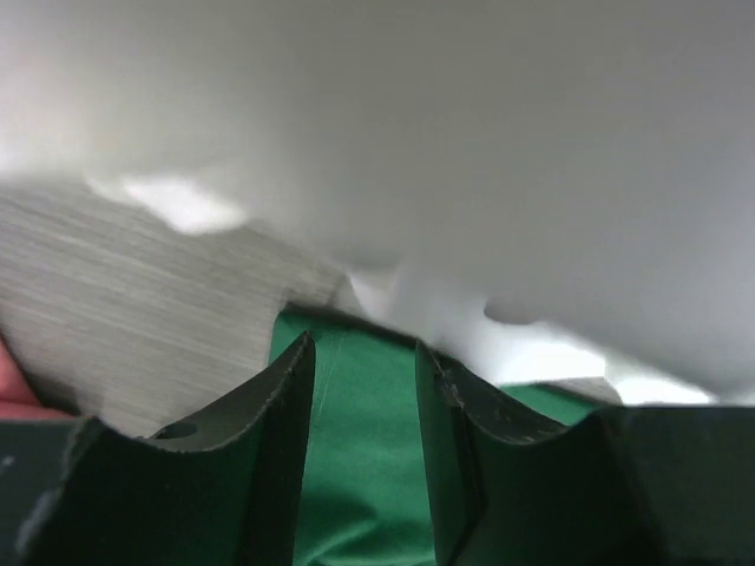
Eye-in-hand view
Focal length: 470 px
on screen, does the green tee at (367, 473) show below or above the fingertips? The green tee at (367, 473) appears below the fingertips in the photo.
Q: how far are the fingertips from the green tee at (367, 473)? Around 2.8 inches, I'd say.
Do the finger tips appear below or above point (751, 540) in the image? The finger tips appear above point (751, 540) in the image.
